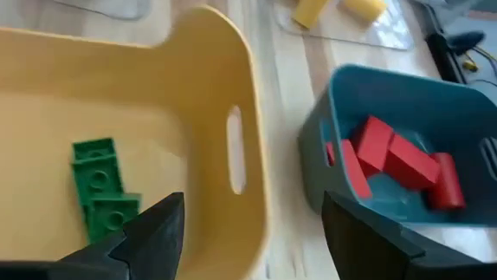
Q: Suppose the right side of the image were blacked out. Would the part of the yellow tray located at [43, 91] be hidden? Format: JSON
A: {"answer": "no"}
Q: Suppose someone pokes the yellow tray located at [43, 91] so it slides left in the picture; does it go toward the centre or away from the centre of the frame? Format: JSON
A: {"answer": "away from the centre"}
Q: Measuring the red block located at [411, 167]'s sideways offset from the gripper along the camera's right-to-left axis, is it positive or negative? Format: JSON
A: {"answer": "negative"}
